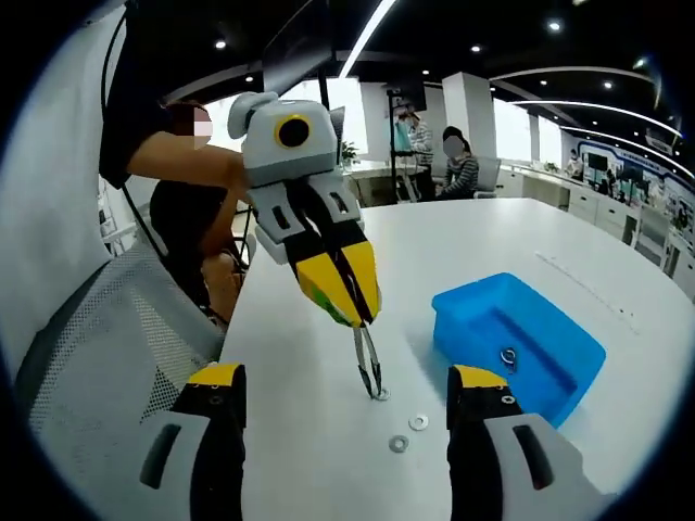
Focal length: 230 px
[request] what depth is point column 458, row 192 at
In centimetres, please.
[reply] About 185.0 centimetres from the camera.
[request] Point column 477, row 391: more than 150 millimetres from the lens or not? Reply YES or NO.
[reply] NO
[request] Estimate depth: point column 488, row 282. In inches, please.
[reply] 8.8 inches, roughly.
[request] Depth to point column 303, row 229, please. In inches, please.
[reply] Roughly 5.8 inches.
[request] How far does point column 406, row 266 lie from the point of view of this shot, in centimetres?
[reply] Depth: 37.0 centimetres.
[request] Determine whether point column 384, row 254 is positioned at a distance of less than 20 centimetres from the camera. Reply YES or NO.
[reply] NO
